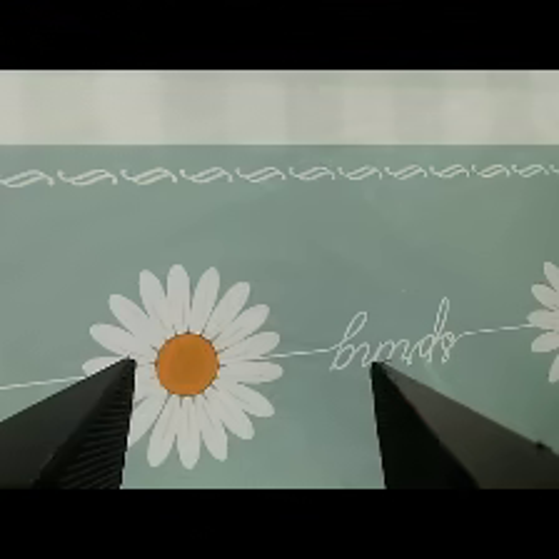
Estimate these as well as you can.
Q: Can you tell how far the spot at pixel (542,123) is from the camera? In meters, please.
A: The spot at pixel (542,123) sits about 0.444 meters away.
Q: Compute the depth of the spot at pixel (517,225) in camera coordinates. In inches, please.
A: It's roughly 17.2 inches from the lens.
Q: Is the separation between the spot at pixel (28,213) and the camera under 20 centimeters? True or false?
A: False
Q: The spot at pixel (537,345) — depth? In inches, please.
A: About 17.3 inches.
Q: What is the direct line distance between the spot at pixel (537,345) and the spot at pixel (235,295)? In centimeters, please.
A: About 23.3 centimeters, straight-line.
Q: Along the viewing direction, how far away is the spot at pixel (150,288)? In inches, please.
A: Approximately 13.9 inches.
